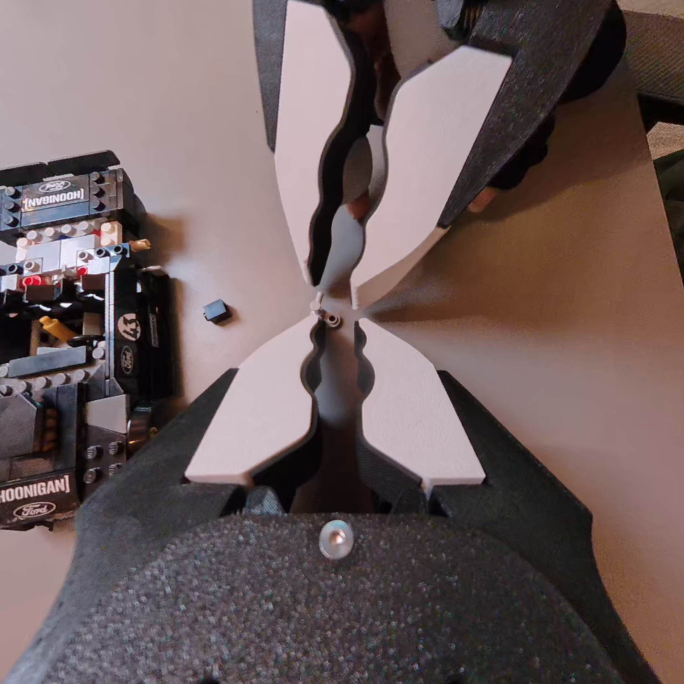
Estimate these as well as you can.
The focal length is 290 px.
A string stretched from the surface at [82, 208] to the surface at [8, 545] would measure 16 cm.
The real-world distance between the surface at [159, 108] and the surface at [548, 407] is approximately 29 cm.
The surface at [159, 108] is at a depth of 19 cm.
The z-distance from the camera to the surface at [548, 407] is 14 cm.
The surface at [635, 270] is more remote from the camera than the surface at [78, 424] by 4 cm.
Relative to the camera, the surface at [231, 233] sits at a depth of 16 cm.
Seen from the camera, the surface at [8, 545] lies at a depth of 13 cm.
